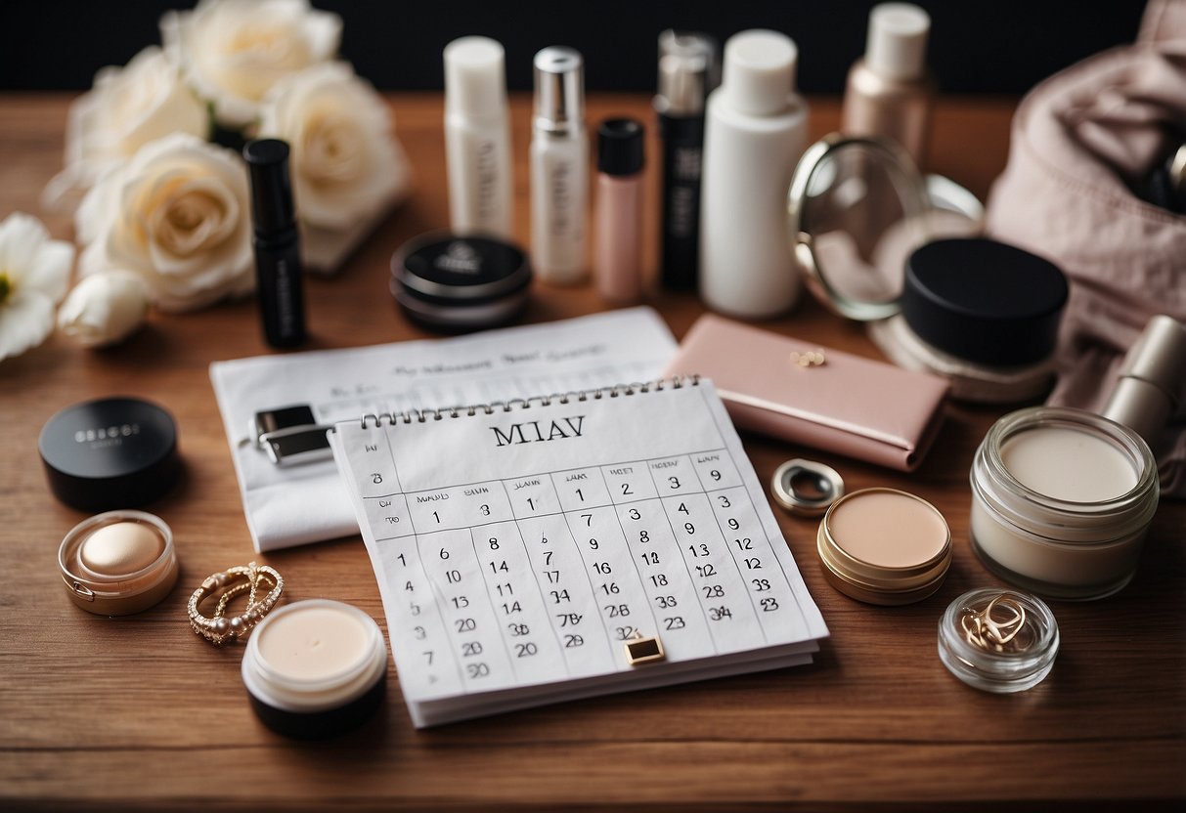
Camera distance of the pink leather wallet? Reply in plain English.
Roughly 74.1 centimeters from the viewpoint.

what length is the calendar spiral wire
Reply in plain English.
Approximately 14.0 centimeters.

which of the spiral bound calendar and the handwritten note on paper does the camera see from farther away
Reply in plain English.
The handwritten note on paper is further away.

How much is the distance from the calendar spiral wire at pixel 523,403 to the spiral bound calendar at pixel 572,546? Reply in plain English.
Roughly 7.8 centimeters in a straight line.

